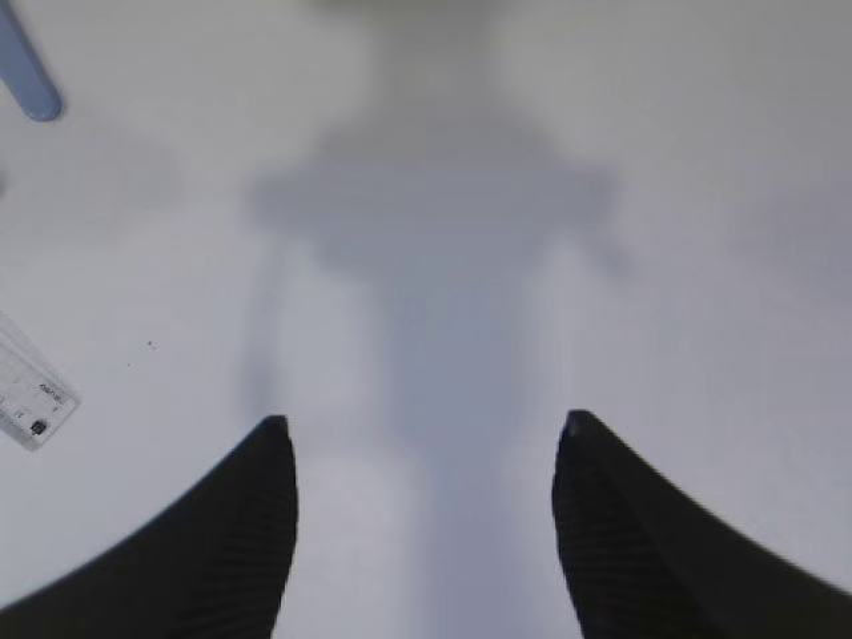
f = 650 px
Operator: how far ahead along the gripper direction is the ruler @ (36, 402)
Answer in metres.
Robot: 0.149 m
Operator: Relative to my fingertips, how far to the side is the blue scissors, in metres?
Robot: 0.170 m left
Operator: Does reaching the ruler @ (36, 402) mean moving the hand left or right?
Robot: left
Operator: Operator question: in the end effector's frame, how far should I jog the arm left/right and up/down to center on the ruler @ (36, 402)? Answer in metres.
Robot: 0.167 m left, 0.090 m down
